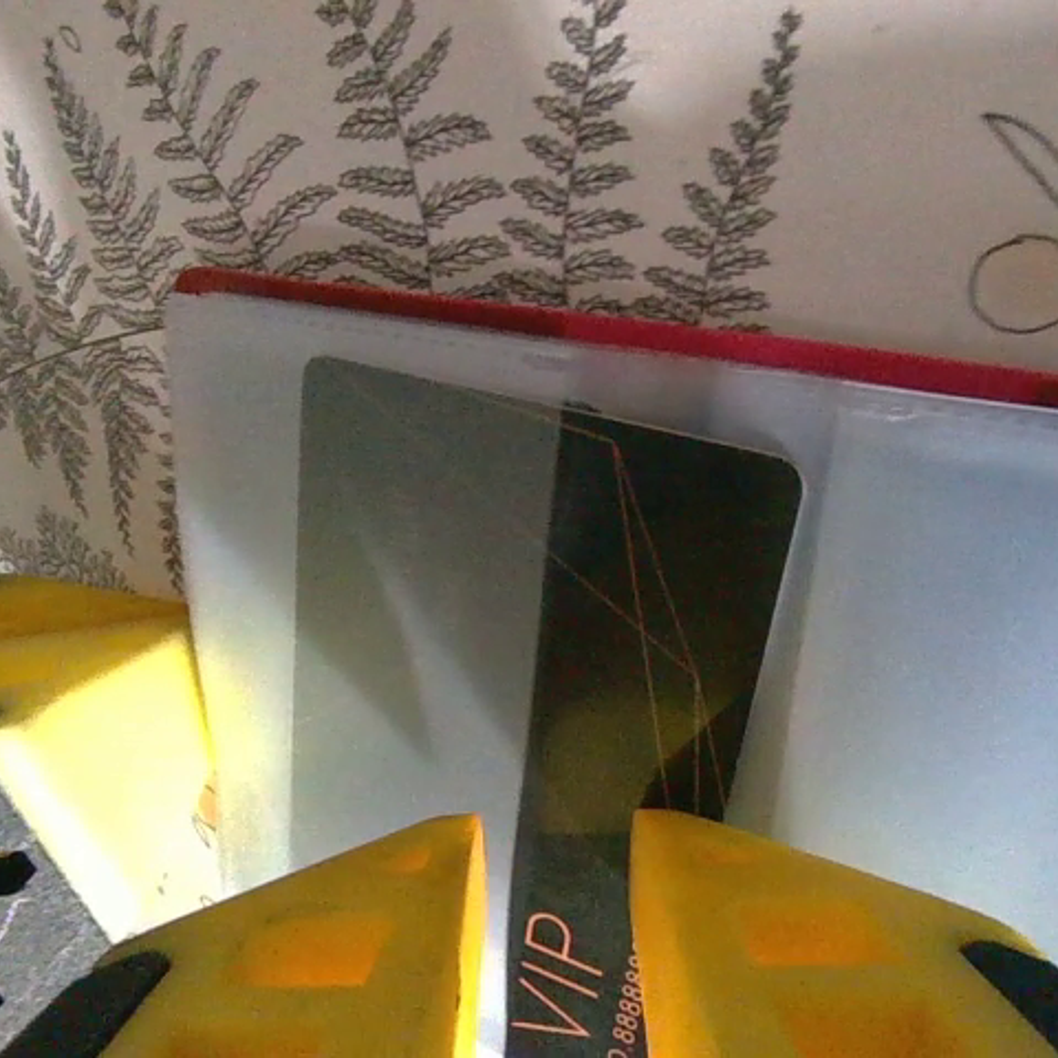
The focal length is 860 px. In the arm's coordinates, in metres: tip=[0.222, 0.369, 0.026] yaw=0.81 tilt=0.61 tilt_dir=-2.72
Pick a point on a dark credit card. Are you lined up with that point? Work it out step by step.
Dark credit card: pixel (657, 640)
Where the gripper would land if lowered straight down: (581, 835)
Offset right in the picture ~ 0.009 m
Offset up in the picture ~ 0.025 m
Picture right, in the arm's axes = (cos(yaw), sin(yaw)) = (cos(0.81), sin(0.81)) = (0.689, 0.724)
Picture up, in the arm's axes = (-sin(yaw), cos(yaw)) = (-0.724, 0.689)
Move = offset right * picture right + offset up * picture up = 0.009 * (0.689, 0.724) + 0.025 * (-0.724, 0.689) = (-0.012, 0.024) m
Target = tip + move = (0.222, 0.369) + (-0.012, 0.024) = (0.210, 0.393) m
Length of the move = sqrt((-0.012)**2 + 0.024**2) = 0.027 m
Lined up (within 0.02 m)? 0.027 >= 0.02, so no
